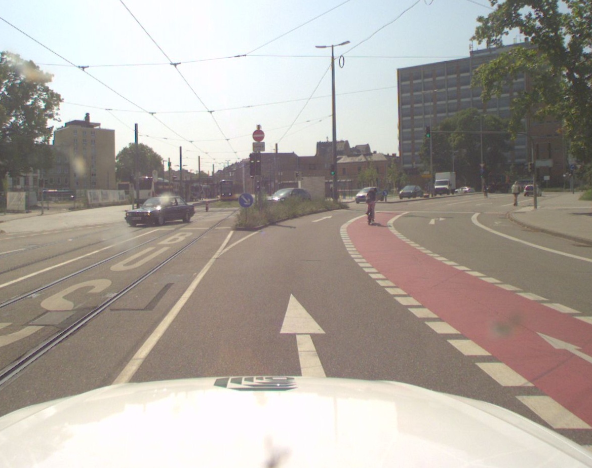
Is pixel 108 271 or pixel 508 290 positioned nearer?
pixel 508 290

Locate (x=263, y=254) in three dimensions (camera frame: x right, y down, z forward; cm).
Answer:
(-86, 46, 1189)

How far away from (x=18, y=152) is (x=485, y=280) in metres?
61.4

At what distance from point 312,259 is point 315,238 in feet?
15.8

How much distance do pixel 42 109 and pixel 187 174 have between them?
2314cm

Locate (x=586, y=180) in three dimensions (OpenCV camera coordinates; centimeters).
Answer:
(1409, -272, 2571)

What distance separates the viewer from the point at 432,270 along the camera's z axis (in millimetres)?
9593

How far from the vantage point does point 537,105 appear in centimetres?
2935

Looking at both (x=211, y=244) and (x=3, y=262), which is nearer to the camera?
(x=3, y=262)

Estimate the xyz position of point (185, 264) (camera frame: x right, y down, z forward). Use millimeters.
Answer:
(-2322, 597, 9931)

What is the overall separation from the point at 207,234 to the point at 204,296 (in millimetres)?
10261

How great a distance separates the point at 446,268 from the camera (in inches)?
386

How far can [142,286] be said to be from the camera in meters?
7.62

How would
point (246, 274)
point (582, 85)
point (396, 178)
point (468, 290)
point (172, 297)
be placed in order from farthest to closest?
point (396, 178) → point (582, 85) → point (246, 274) → point (468, 290) → point (172, 297)

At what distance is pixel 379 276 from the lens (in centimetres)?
886

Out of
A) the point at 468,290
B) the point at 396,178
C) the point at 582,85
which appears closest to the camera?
the point at 468,290

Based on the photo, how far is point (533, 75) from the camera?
29583mm

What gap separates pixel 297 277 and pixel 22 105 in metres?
63.2

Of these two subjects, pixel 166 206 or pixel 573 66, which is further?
pixel 573 66

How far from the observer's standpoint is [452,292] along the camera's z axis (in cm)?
749

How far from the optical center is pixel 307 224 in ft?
70.3

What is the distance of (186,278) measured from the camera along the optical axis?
27.0 ft

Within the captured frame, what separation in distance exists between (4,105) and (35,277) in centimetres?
6136
